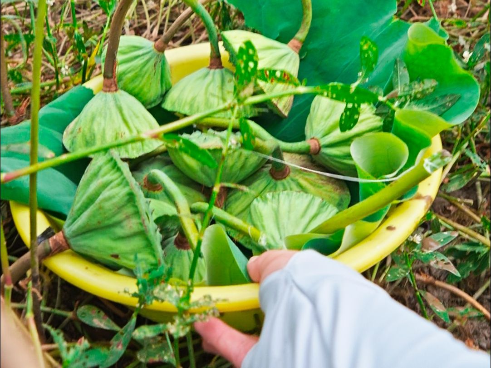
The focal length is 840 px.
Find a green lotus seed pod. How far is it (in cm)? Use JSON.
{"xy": [288, 184], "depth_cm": 81.6}
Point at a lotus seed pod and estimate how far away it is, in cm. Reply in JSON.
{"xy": [112, 217], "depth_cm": 69.1}
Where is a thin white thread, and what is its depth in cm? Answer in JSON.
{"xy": [328, 174], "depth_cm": 71.0}
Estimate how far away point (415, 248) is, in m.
0.822
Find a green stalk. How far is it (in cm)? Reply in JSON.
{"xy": [212, 202], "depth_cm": 63.4}
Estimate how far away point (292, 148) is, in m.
0.814
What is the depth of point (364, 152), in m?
0.734
